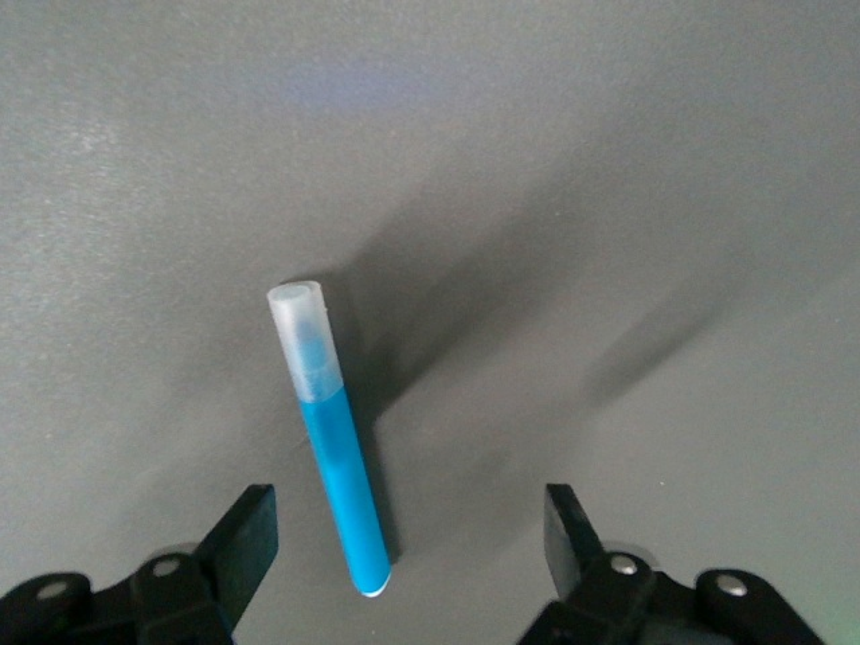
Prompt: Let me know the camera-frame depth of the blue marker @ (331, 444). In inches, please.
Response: 6.6 in

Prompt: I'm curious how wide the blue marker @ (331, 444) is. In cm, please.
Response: 1.5 cm

